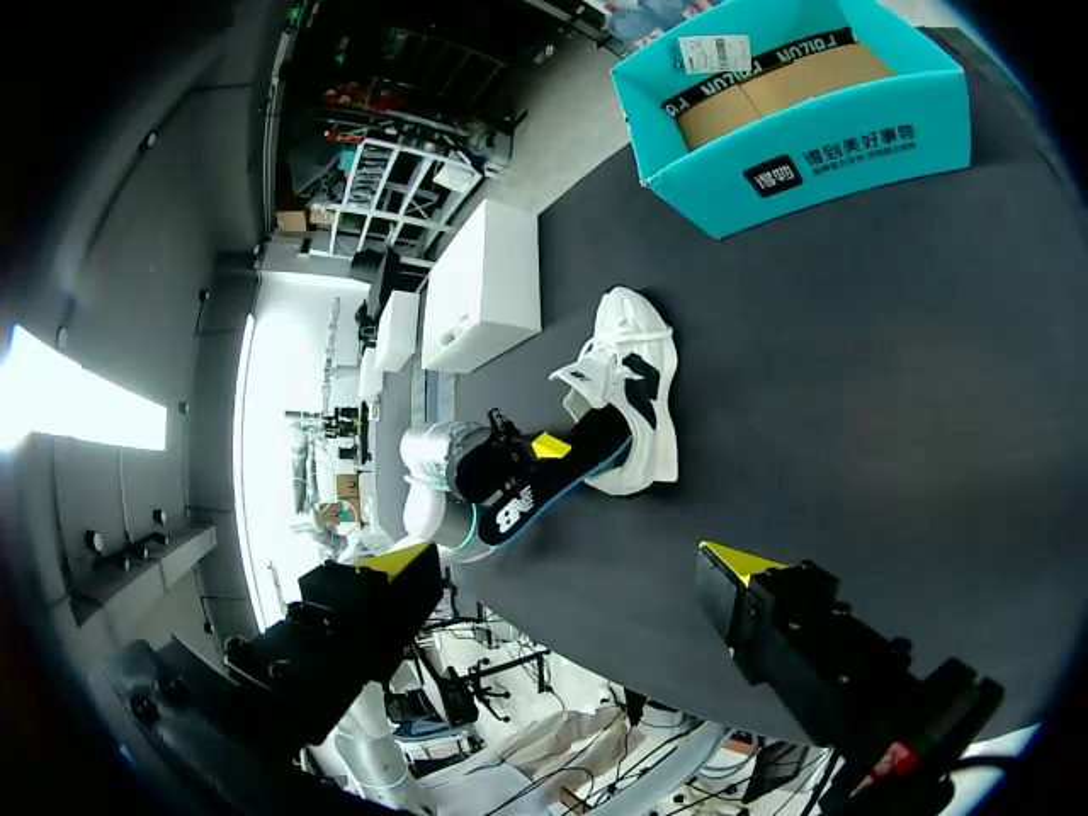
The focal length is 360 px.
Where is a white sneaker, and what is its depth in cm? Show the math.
Pixel: (624, 369)
Opposite edges: (565, 407), (673, 376)
Span in pixels = sqrt((673 - 565)^2 + (407 - 376)^2) = 112 px
Physical span: about 14.7 cm
Distance = focal length * physical span / span in pixels = 360 * 14.7 / 112 = 47.2 cm
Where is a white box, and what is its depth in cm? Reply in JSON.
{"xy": [481, 310], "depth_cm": 62.2}
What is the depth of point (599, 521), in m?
0.563
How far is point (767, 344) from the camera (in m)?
0.360
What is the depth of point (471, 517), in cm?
56.6
